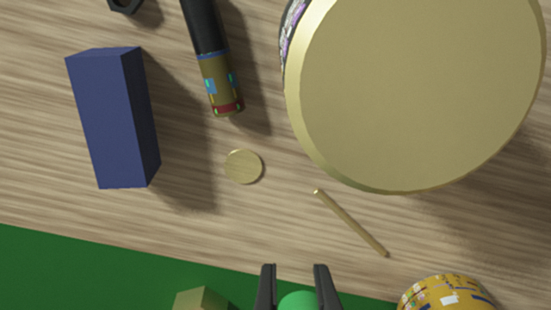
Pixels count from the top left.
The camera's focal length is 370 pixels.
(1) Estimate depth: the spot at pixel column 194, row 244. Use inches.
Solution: The picture puts the spot at pixel column 194, row 244 at a depth of 10.2 inches.
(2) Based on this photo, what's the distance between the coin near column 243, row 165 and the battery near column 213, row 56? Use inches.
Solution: distance from the coin near column 243, row 165 to the battery near column 213, row 56 is roughly 2.8 inches
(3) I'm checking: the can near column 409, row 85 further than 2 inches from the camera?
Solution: yes
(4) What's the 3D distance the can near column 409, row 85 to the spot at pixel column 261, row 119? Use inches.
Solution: The distance separating the can near column 409, row 85 and the spot at pixel column 261, row 119 is roughly 5.0 inches.
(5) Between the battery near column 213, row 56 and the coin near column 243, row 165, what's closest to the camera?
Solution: Looking at the battery near column 213, row 56 and the coin near column 243, row 165, the camera sits closer to the battery.
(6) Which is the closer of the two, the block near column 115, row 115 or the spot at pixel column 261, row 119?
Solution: The block near column 115, row 115 and the spot at pixel column 261, row 119 differ in depth, and the closer of them is the block near column 115, row 115.
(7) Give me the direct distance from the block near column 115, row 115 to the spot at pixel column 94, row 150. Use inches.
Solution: The block near column 115, row 115 and the spot at pixel column 94, row 150 are 0.9 inches apart.
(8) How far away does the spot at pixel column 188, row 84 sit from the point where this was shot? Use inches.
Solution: The spot at pixel column 188, row 84 is at a depth of 8.4 inches.
